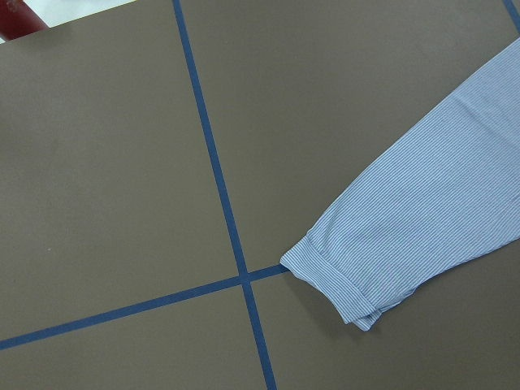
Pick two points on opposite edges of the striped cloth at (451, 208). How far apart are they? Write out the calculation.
Physical size ≈ 15.2 cm
Opposite edges: (394, 144), (489, 251)
Size in the image = √((489 - 394)² + (251 - 144)²) = 143 px
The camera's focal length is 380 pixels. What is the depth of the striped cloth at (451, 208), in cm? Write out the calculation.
Depth = focal length · physical size / size in the image = 380 · 15.2 / 143 = 40.4 cm
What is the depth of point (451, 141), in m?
0.43
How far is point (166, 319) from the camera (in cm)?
41.9
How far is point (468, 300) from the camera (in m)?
0.39
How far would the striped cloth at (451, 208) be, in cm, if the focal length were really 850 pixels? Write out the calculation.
Depth = focal length · physical size / size in the image = 850 · 15.2 / 143 = 90.3 cm
